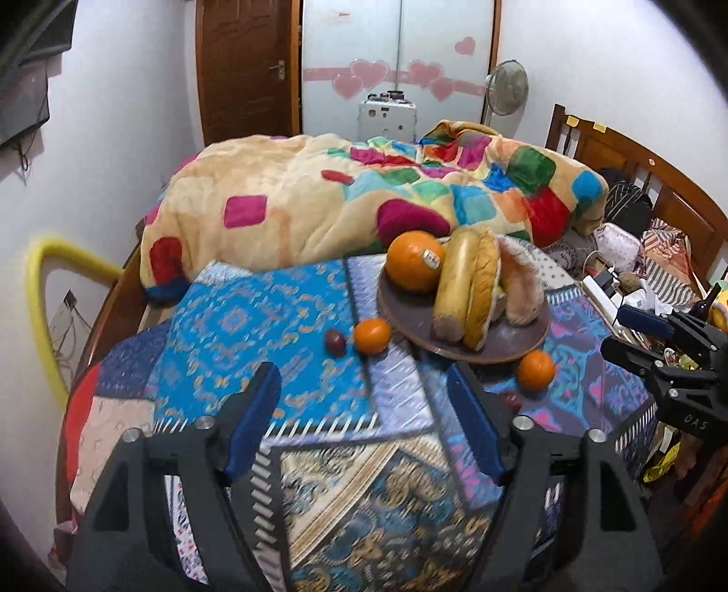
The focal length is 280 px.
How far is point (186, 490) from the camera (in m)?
0.043
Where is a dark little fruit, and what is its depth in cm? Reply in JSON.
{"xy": [334, 340], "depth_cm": 24.3}
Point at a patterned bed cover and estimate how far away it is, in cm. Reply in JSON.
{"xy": [255, 328], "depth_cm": 26.7}
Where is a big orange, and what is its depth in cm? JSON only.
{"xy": [411, 267], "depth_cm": 27.2}
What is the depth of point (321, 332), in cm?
26.6
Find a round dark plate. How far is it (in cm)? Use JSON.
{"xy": [513, 348], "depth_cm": 23.1}
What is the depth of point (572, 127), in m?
1.059
